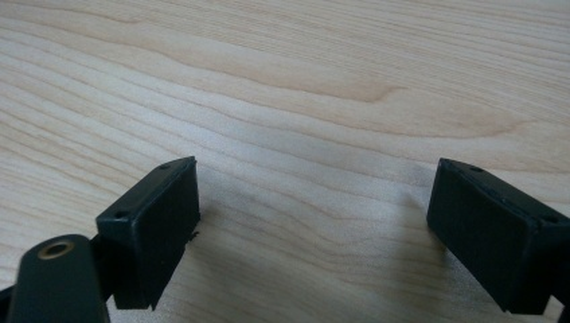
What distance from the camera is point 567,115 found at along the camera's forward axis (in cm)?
12.3

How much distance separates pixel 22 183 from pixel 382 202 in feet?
0.441

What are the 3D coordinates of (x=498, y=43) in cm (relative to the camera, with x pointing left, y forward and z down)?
(-10.5, 14.3, -5.8)

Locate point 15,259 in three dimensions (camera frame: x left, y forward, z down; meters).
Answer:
(0.089, 0.096, 0.032)

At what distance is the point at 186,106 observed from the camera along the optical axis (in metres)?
0.126

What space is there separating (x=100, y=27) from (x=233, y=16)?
0.225 feet

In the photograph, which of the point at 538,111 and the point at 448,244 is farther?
the point at 538,111

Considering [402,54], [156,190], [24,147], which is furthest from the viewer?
[402,54]

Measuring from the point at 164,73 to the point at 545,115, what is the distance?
0.168 metres

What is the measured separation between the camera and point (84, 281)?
0.160 ft

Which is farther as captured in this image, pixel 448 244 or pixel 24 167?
pixel 24 167

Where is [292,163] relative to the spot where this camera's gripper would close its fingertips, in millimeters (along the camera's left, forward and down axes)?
(6, 1, -6)

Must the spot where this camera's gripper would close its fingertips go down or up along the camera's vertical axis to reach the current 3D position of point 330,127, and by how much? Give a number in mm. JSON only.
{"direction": "up", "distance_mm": 21}

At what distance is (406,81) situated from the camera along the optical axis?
0.132 meters

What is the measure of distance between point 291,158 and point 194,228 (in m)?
0.044

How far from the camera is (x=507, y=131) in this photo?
12.0 centimetres

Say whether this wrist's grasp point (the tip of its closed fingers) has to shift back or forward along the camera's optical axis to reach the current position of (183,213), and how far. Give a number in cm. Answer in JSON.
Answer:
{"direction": "back", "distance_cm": 3.3}

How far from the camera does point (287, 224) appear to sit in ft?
0.335

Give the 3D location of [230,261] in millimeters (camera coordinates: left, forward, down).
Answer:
(18, 96, 33)

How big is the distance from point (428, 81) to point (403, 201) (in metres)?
0.061

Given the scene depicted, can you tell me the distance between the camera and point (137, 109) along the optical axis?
0.125 metres

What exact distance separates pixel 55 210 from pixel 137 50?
0.082 m

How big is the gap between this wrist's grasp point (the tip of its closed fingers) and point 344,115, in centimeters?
3.3

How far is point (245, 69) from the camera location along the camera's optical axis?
13.6 centimetres

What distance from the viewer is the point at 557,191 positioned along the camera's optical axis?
0.107 meters

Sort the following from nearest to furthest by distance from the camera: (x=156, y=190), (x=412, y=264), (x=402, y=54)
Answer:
(x=156, y=190) → (x=412, y=264) → (x=402, y=54)

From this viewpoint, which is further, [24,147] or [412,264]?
[24,147]
